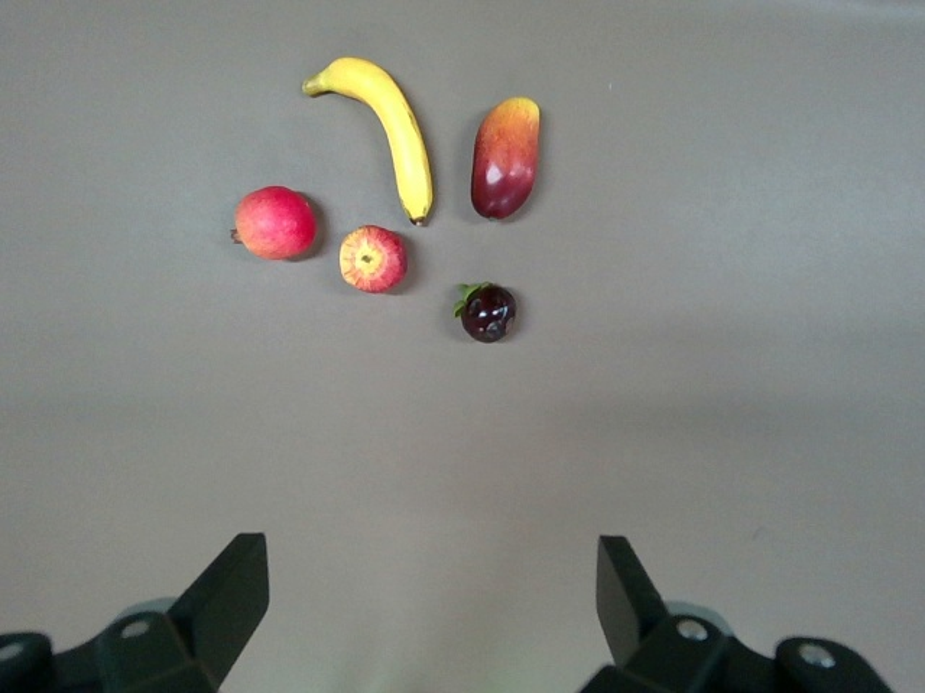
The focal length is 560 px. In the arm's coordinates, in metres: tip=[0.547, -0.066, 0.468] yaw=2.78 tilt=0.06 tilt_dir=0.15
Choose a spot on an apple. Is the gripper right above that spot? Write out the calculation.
Apple: at (372, 257)
Going straight down, the gripper lands at: (482, 357)
Error right in the picture ≈ -0.105 m
Error up in the picture ≈ 0.111 m
Picture right, in the arm's axes = (cos(yaw), sin(yaw)) = (cos(2.78), sin(2.78)) = (-0.935, 0.354)
Picture up, in the arm's axes = (-sin(yaw), cos(yaw)) = (-0.354, -0.935)
Move = error right × picture right + error up × picture up = -0.105 × (-0.935, 0.354) + 0.111 × (-0.354, -0.935) = (0.059, -0.141) m
Goal = tip + move = (0.547, -0.066) + (0.059, -0.141) = (0.606, -0.207) m
Distance to move = √(0.059² + (-0.141)²) = 0.153 m
Lined up (within 0.02 m)? 0.153 ≥ 0.02, so no
